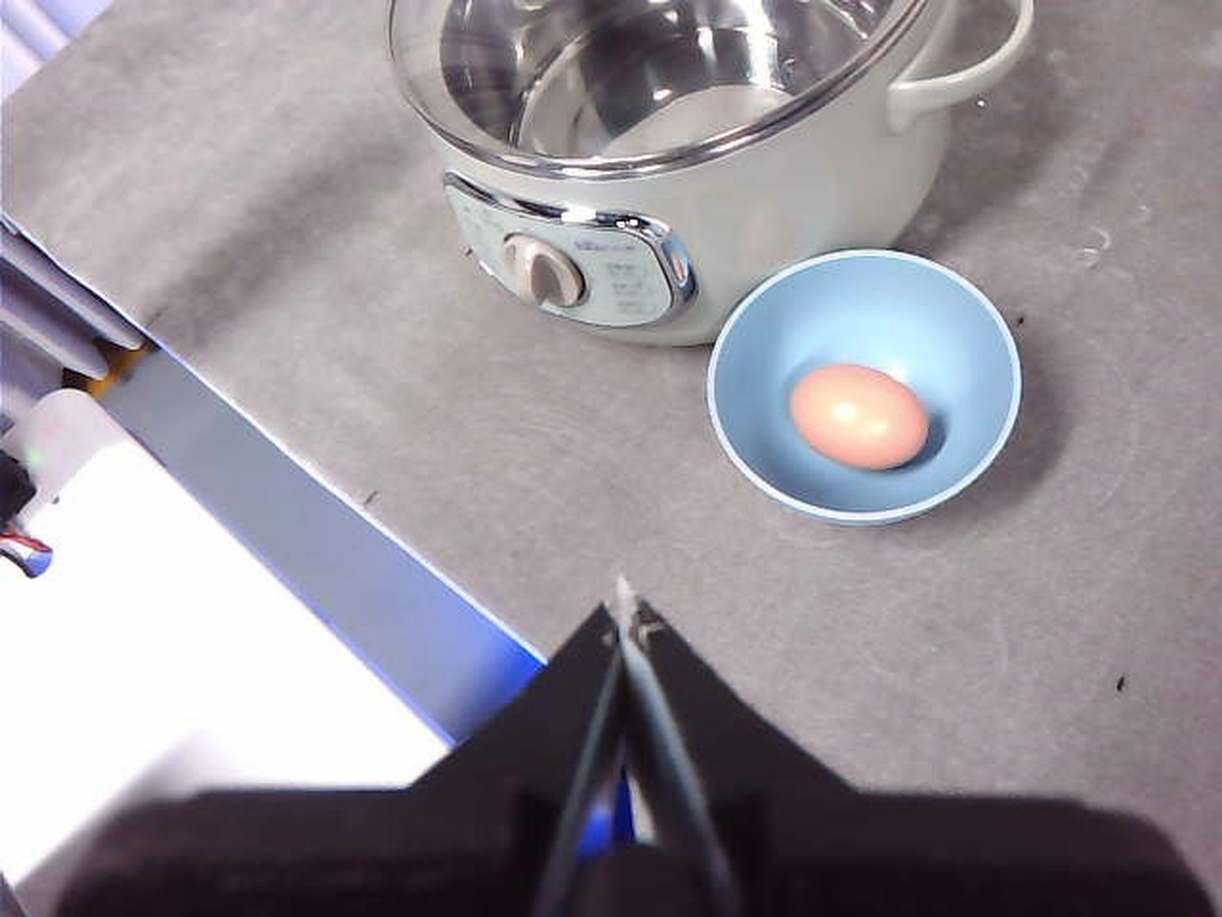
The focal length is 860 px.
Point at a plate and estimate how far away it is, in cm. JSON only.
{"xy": [955, 352], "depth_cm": 36.7}
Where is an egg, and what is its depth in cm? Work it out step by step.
Pixel: (860, 413)
Edges: (790, 399), (927, 433)
Span in the image = √((927 - 790)² + (433 - 399)²) = 141 px
True span ≈ 5.8 cm
Distance = focal length · true span / span in the image = 860 · 5.8 / 141 = 35.4 cm
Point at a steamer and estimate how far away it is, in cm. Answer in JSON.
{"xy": [764, 191], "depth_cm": 33.0}
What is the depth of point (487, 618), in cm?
40.9
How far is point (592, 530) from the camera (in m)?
0.409
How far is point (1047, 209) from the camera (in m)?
0.424
